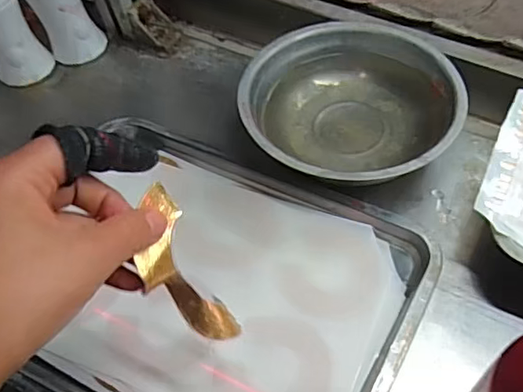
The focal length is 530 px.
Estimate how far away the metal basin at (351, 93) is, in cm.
49.3
